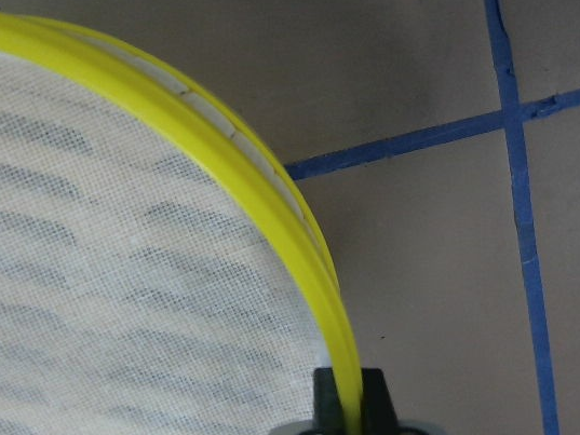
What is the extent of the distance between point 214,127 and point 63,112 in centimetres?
5.0

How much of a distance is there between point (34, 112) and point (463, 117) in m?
0.203

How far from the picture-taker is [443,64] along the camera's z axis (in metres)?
0.255

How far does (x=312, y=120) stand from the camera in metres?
0.261

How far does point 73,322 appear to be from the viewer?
6.32 inches

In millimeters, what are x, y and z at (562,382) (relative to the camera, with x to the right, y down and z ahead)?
(168, 102, 303)

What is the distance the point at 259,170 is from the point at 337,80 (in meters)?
0.148

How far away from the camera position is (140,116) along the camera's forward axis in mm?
114

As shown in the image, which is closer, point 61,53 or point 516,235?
point 61,53

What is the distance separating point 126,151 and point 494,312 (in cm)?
23.3

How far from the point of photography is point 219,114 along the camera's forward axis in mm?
133

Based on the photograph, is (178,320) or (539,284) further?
(539,284)

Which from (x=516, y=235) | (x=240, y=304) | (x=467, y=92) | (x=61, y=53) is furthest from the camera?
(x=516, y=235)

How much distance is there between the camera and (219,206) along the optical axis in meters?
0.146

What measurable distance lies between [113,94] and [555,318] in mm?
281

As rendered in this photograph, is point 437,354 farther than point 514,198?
Yes

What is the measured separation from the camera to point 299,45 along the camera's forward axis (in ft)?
0.825

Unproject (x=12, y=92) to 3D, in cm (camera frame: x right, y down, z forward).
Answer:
(-7.6, -3.4, 14.0)

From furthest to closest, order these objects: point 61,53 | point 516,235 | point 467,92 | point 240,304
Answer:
point 516,235
point 467,92
point 240,304
point 61,53

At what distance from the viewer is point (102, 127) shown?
142mm

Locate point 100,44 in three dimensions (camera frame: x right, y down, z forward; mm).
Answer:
(-45, -41, 122)

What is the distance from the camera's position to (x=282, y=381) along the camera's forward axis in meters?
0.162
